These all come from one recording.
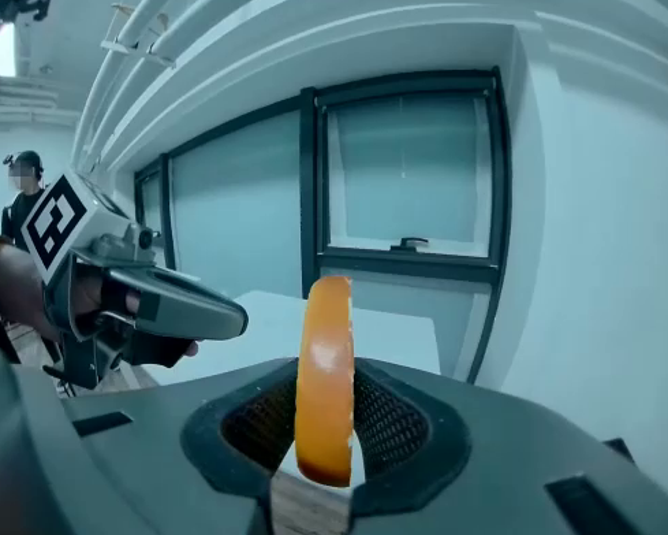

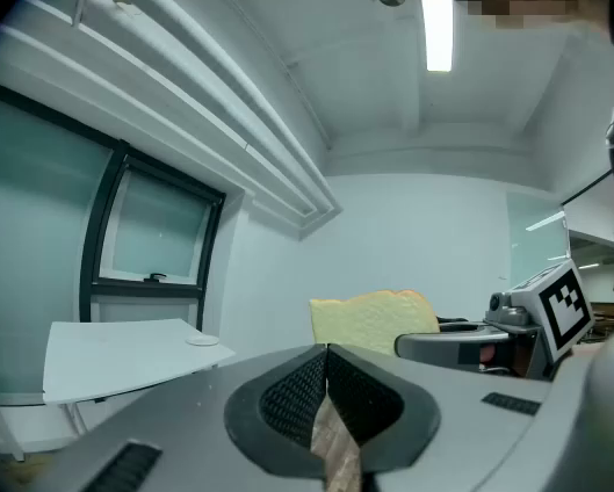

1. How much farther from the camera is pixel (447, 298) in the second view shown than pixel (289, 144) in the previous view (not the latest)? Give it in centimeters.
25.7
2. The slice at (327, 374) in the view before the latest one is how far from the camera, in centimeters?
7.8
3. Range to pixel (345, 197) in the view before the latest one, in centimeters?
99.7
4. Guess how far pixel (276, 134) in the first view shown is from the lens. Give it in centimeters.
104.8
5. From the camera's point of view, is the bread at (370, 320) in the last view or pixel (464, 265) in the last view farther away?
pixel (464, 265) in the last view
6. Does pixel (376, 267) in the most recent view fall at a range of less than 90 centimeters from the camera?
No
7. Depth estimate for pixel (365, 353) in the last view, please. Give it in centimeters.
8.8
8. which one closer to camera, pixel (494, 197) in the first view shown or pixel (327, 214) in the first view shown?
pixel (494, 197) in the first view shown
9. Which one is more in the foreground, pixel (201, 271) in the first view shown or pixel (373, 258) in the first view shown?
pixel (373, 258) in the first view shown
